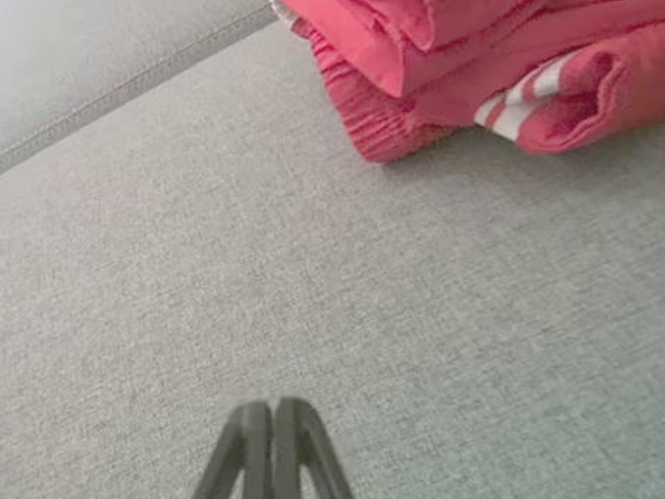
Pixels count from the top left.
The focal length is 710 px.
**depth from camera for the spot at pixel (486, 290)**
7.6 in.

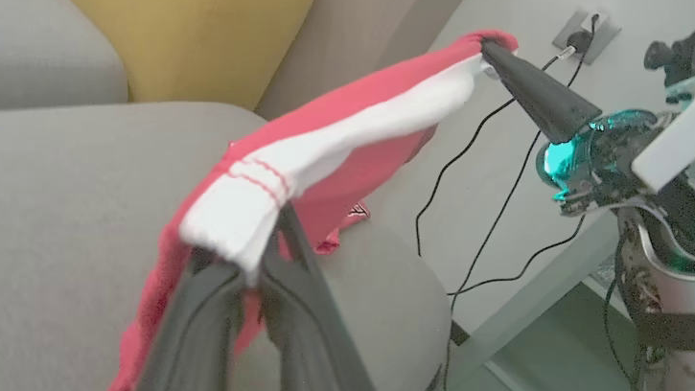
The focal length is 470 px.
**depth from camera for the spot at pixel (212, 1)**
29.9 in.

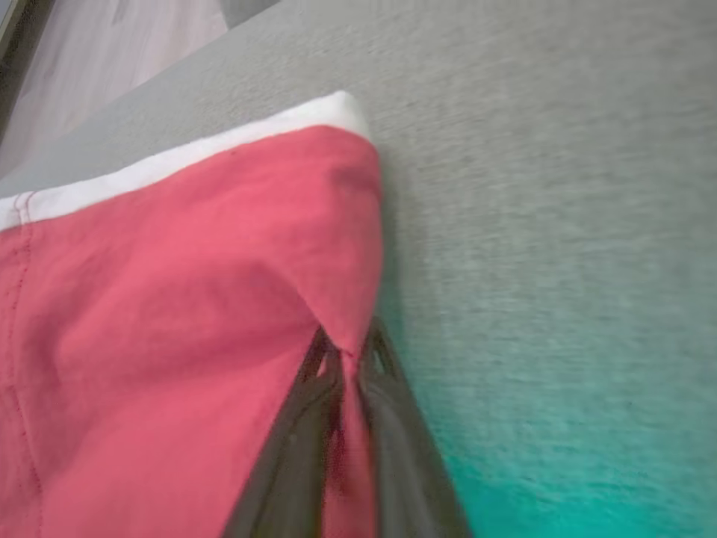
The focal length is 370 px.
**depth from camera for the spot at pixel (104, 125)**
11.1 in.

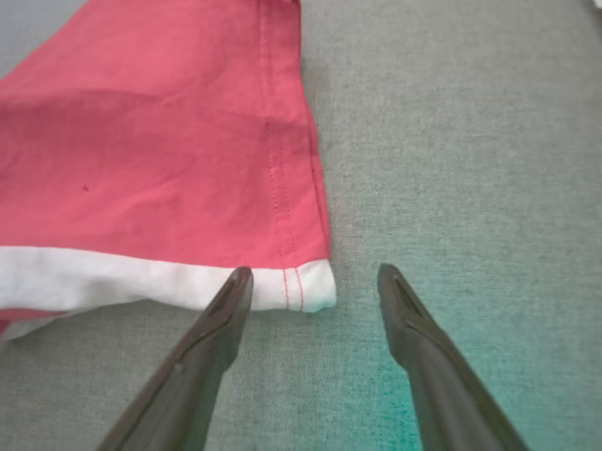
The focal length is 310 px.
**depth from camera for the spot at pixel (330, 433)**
4.1 in.

